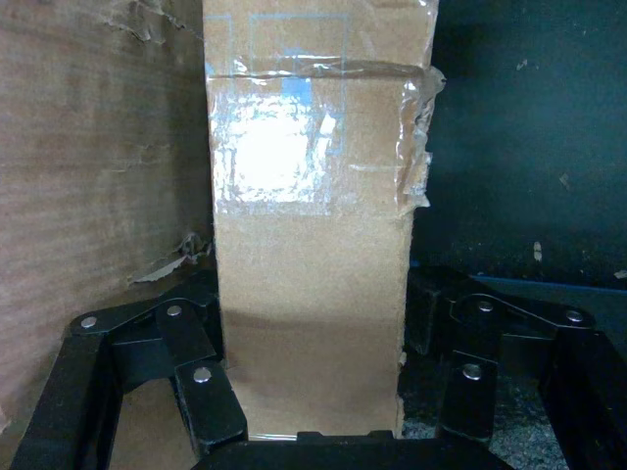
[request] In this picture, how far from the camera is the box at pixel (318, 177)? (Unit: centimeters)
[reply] 11.6cm.
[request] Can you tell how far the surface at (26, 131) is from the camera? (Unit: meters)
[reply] 0.092m.
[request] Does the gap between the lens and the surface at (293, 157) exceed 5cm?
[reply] Yes.
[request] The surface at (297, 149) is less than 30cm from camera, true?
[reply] Yes.
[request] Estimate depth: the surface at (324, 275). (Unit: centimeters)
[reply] 12.3cm.
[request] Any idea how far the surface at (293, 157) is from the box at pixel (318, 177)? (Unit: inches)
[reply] 0.3in.
